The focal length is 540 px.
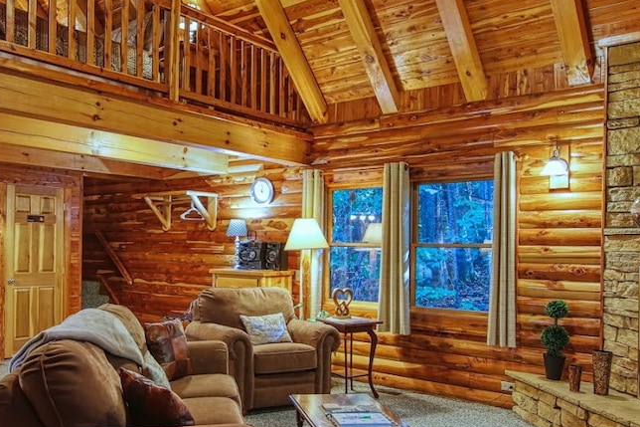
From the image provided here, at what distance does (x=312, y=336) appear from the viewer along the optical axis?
15.4ft

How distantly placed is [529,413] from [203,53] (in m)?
4.62

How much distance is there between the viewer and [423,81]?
5796mm

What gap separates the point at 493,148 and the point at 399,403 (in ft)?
8.20

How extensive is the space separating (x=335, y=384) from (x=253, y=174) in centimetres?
274

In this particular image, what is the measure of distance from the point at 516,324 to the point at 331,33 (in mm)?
3279

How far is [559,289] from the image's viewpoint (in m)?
5.08

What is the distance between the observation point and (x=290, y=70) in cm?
597

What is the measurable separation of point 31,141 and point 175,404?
148 inches

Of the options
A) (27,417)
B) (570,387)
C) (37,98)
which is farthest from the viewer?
(570,387)

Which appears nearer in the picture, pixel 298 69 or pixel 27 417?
pixel 27 417

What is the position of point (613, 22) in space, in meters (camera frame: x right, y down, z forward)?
(2.19, -1.45, 4.77)

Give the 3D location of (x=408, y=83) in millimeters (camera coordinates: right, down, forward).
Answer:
(843, -1304, 5859)

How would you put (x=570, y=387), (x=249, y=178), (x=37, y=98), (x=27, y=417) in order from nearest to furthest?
(x=27, y=417) < (x=37, y=98) < (x=570, y=387) < (x=249, y=178)

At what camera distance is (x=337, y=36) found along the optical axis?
18.7ft

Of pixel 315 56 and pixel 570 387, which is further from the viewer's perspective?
pixel 315 56

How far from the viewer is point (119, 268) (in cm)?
787

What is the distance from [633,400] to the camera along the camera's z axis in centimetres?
427

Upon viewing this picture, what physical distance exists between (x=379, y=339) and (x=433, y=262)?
0.98m

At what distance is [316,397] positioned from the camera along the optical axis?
11.2 feet

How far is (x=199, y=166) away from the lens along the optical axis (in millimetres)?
6567

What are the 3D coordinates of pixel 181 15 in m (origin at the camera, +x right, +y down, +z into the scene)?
(-1.29, -1.81, 4.96)

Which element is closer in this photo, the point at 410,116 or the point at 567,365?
the point at 567,365
